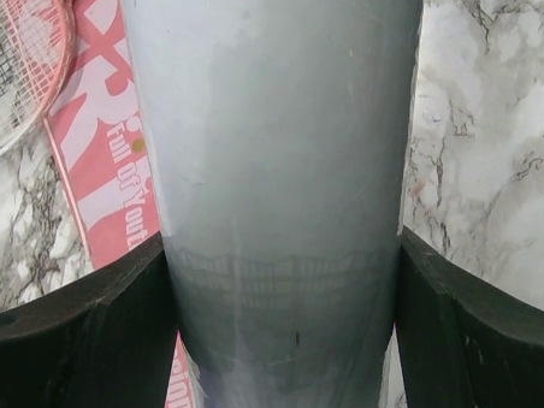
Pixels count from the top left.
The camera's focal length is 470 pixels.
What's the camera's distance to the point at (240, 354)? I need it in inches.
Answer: 4.3 in.
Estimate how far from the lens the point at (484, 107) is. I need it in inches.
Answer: 11.9 in.
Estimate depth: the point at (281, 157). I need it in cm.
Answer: 8.6 cm.
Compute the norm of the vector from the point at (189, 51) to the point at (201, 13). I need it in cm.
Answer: 0.7 cm.
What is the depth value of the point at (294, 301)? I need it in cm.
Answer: 10.0 cm.
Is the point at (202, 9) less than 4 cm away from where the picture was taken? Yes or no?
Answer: No.
